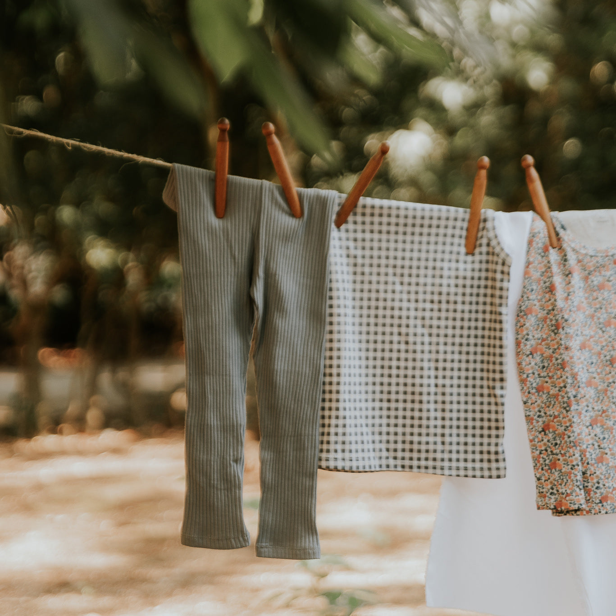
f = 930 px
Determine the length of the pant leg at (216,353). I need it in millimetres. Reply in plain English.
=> The longest visible dimension of the pant leg at (216,353) is 398 millimeters.
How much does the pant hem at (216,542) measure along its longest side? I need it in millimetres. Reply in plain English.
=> End to end, the pant hem at (216,542) spans about 73 millimeters.
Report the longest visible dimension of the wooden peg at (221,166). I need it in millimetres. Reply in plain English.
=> The estimate for the length of the wooden peg at (221,166) is 106 millimeters.
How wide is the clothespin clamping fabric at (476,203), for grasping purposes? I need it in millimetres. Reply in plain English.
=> Edge to edge, the clothespin clamping fabric at (476,203) spans 12 millimeters.
